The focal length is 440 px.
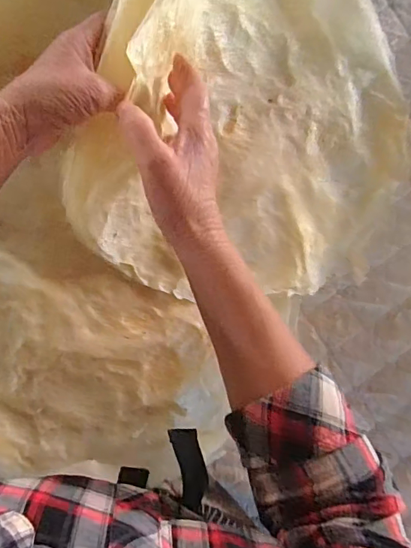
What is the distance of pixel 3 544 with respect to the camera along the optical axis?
0.216m

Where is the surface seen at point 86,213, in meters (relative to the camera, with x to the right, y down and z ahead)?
(-0.112, -0.057, 0.383)

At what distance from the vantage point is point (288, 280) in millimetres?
456

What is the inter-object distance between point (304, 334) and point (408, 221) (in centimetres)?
16.9

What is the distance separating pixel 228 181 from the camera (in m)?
0.452

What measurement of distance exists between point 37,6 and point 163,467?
47.5cm

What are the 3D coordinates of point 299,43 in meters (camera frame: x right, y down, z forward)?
(0.092, -0.243, 0.467)

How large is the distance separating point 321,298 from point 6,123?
359 mm

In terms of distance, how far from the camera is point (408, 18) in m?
0.501

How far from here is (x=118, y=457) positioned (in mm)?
431

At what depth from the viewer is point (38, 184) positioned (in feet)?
1.334

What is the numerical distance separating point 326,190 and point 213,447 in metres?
0.289

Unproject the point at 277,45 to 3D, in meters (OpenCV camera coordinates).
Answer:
(0.069, -0.240, 0.463)

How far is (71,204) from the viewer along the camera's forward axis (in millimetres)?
384

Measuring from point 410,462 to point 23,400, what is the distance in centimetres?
40.8

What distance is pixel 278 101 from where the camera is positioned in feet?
1.537

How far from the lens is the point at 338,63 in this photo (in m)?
0.478

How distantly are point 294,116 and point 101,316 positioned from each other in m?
0.290
